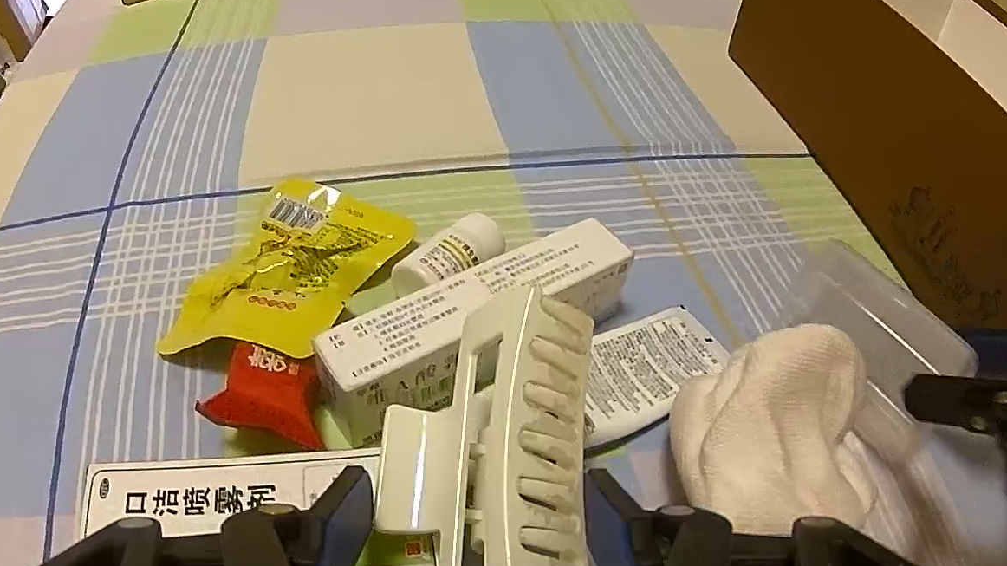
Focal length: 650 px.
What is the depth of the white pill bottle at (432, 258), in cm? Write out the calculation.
True span ≈ 5.0 cm
Edges: (390, 278), (499, 227)
Apparent span = √((499 - 390)² + (278 - 227)²) = 120 px
Depth = focal length · true span / apparent span = 650 · 5.0 / 120 = 27.1 cm
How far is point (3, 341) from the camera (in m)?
0.238
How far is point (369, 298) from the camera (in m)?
0.269
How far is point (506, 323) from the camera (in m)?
0.155
